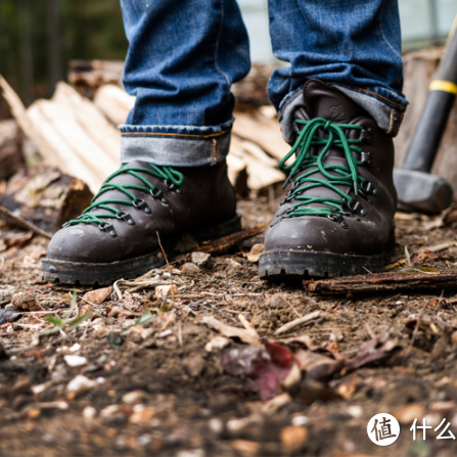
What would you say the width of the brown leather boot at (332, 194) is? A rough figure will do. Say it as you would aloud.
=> one hundred millimetres
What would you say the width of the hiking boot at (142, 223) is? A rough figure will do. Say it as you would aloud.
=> ninety-six millimetres
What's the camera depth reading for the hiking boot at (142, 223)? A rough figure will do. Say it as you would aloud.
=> five hundred sixty-one millimetres
